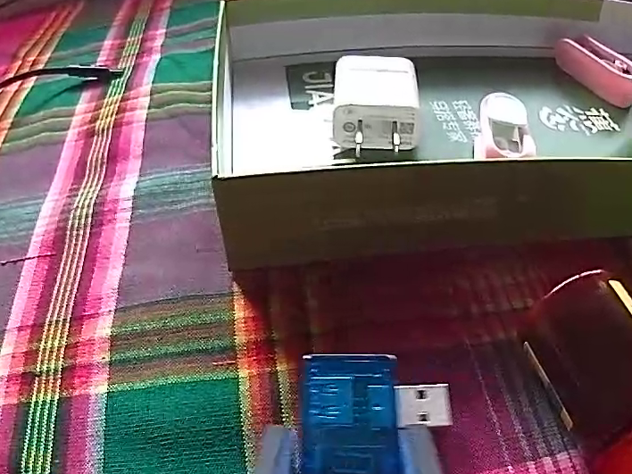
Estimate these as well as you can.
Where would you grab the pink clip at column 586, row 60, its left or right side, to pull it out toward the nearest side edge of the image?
right

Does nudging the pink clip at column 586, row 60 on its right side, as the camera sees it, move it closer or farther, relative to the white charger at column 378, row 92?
closer

